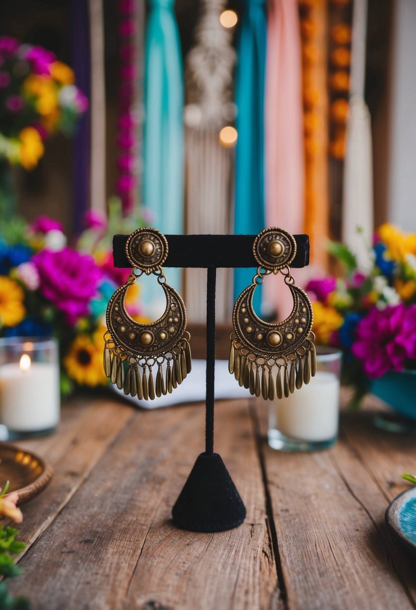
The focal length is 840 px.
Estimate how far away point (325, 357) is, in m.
0.514
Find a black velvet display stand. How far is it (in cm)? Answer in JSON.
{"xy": [210, 469], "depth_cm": 39.7}
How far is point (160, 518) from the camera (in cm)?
41.0
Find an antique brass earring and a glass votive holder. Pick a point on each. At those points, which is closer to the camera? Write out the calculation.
Antique brass earring: at (150, 336), depth ≈ 38.6 cm
Glass votive holder: at (308, 409), depth ≈ 50.1 cm
Comparison: 38.6 < 50.1
Answer: antique brass earring
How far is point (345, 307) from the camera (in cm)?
57.2
